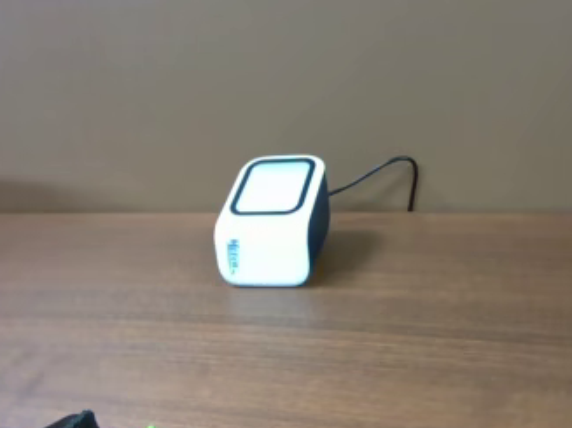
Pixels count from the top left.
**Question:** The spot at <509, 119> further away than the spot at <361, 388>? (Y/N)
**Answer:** Y

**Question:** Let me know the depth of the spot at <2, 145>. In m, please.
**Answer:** 0.807

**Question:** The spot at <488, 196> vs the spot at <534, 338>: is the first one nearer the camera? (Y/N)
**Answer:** N

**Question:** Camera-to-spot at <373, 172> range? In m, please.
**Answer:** 0.633

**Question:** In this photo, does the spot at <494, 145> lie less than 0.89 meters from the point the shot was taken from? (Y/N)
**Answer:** Y

